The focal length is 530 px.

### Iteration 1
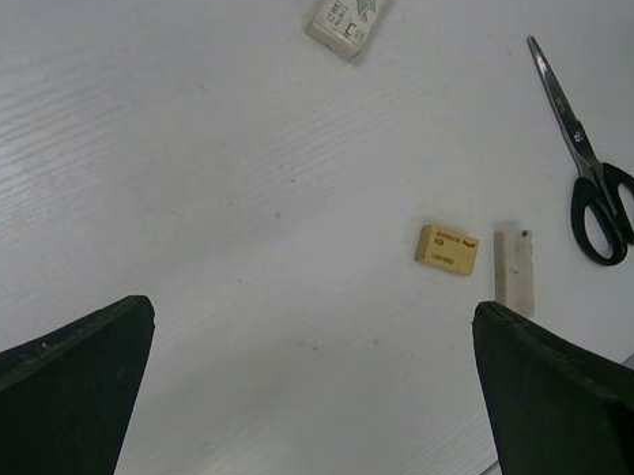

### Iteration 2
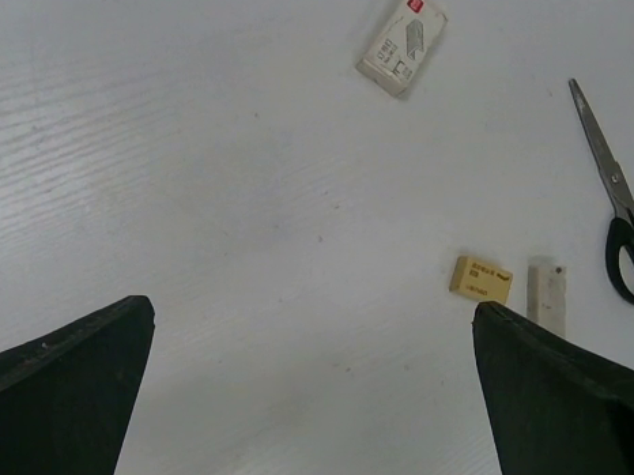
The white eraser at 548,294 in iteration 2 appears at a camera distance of 31.7 cm.
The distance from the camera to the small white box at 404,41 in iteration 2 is 29.5 cm.
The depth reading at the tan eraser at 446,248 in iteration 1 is 29.7 cm.
